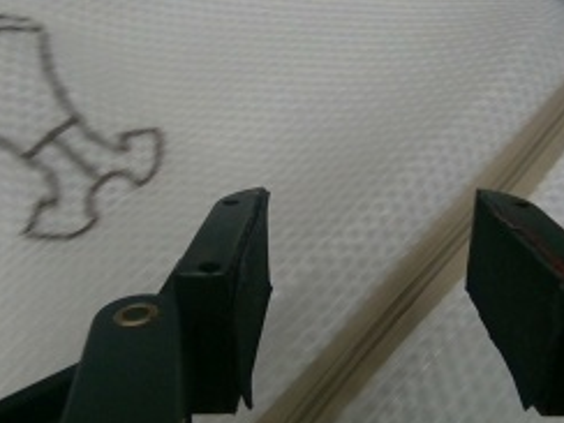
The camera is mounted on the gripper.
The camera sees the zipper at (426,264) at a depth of 14.5 cm.
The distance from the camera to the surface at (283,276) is 14.3 cm.
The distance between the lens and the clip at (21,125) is 17.1 cm.
